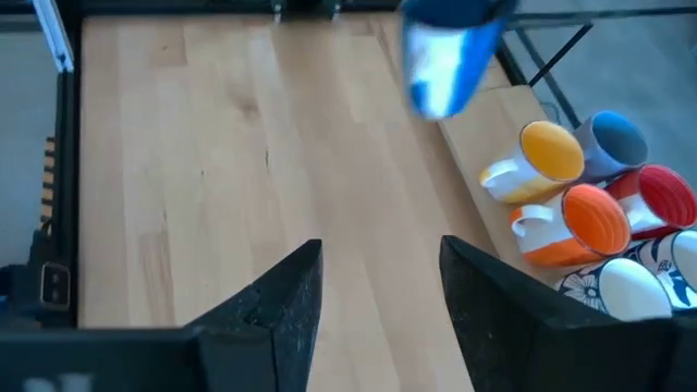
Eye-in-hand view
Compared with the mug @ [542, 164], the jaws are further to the left in the image.
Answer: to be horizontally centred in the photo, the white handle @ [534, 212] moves left.
